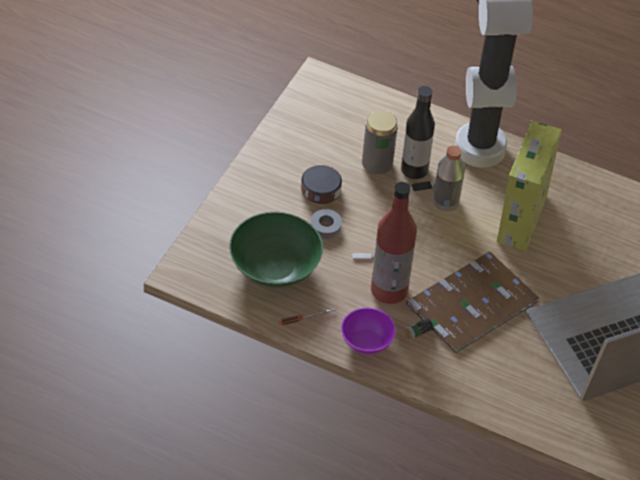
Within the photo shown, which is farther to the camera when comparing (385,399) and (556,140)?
(385,399)

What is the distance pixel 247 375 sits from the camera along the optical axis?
432.5cm

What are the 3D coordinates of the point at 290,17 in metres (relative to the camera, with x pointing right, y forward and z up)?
(-0.083, 5.139, 0.627)

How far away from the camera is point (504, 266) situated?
3662 mm

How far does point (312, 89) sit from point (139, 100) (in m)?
1.036

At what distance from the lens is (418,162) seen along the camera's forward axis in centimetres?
377.7

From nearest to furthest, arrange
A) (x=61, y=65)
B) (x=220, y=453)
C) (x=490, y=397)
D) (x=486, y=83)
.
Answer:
(x=490, y=397), (x=486, y=83), (x=220, y=453), (x=61, y=65)

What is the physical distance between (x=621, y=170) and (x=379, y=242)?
59.60 inches

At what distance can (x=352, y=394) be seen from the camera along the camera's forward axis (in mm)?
4305

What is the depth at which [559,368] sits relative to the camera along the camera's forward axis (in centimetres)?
351.6

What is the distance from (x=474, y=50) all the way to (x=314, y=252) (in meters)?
1.624

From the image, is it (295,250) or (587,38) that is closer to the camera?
(295,250)

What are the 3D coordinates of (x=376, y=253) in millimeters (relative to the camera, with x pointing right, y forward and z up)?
(109, 3517, -26)

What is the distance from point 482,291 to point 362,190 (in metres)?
0.356

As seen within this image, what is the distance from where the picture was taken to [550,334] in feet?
11.658

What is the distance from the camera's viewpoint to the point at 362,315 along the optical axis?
3540 mm

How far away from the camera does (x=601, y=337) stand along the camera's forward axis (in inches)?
139.91
